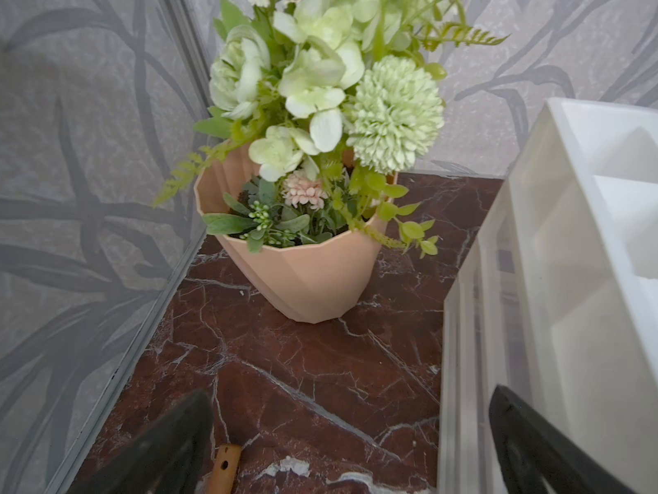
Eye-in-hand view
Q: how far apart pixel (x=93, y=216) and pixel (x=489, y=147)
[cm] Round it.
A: In the real scene, pixel (x=93, y=216) and pixel (x=489, y=147) are separated by 64 centimeters, point to point.
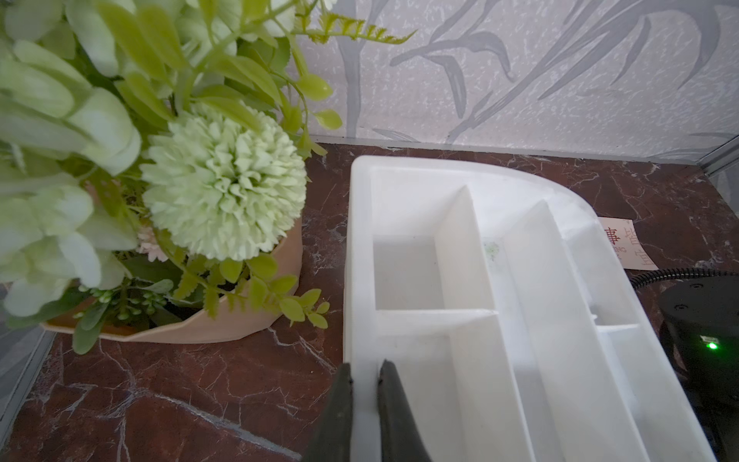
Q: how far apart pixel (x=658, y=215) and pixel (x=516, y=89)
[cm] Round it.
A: In the real scene, pixel (x=658, y=215) and pixel (x=516, y=89) are separated by 36 centimeters, point to point.
